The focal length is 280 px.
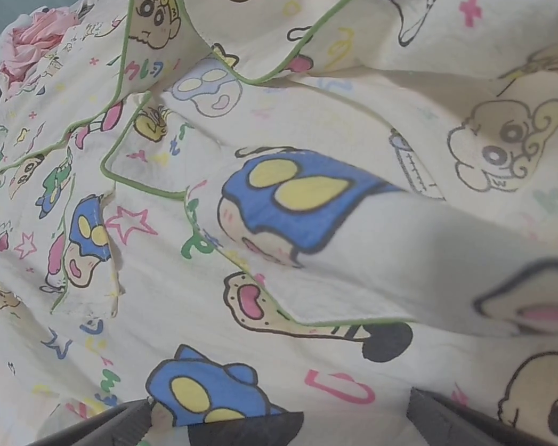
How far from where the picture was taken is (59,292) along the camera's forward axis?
113 mm

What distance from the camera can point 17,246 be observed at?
5.65 inches

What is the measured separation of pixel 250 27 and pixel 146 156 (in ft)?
0.304

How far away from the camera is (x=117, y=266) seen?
0.363 ft

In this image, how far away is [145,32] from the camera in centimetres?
12.8

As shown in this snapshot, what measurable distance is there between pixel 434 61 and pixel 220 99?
0.353 ft

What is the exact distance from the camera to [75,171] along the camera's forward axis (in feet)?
0.502

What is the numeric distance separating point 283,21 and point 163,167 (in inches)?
4.17

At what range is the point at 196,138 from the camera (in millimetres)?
118

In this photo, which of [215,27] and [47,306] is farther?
[215,27]

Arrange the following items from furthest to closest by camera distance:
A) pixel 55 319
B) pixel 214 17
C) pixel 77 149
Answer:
pixel 77 149 → pixel 214 17 → pixel 55 319

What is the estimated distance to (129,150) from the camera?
134mm

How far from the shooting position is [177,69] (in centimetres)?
15.3

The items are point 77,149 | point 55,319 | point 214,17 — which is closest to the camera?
point 55,319

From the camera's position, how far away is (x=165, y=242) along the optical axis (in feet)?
0.352

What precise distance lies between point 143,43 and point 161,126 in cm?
5.5

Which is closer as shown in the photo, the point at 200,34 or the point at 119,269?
the point at 119,269

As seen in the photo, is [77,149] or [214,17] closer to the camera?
[214,17]

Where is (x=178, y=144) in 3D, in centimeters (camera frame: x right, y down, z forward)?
(-4.5, -3.6, 12.1)

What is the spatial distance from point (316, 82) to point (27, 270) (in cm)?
19.3

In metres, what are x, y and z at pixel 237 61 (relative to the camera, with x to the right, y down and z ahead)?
(-0.022, -0.092, 0.147)

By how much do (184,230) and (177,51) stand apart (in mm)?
115

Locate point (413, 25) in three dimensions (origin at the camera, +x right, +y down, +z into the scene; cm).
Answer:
(4.4, -6.7, 7.8)
